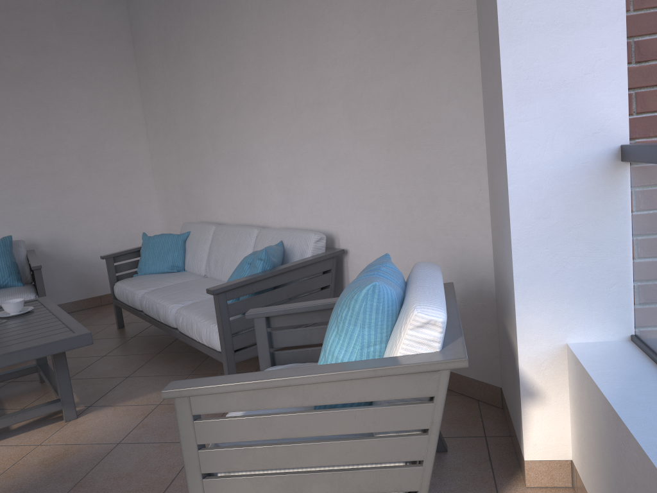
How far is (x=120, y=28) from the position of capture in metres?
5.41

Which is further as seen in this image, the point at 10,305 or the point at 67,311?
the point at 67,311

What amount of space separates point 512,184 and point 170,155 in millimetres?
4041

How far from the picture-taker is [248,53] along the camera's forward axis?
147 inches

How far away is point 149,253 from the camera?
14.6 feet

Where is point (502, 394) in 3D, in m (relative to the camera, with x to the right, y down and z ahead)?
(0.75, 0.64, 2.47)

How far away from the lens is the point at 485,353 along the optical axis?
2505 mm

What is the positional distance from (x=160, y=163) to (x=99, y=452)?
11.4 feet

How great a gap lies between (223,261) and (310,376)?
2558mm

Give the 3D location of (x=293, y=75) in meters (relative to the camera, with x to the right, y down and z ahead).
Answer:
(-0.21, -1.00, 3.34)

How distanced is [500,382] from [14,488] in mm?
2043

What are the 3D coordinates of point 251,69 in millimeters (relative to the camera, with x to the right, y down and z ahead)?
(-502, -1161, 3723)

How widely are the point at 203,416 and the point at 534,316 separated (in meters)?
1.67

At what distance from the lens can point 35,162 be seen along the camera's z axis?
5.07 m

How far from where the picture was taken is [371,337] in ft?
5.15

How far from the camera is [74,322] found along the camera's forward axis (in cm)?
290

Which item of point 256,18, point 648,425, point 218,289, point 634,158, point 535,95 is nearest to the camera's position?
point 648,425

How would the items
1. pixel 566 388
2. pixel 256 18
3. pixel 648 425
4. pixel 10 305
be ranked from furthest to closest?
pixel 256 18 → pixel 10 305 → pixel 566 388 → pixel 648 425

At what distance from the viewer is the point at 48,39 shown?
5.06 meters

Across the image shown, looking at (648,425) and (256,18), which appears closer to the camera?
(648,425)

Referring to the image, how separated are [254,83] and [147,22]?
6.50ft

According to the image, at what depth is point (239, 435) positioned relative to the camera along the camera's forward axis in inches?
59.4
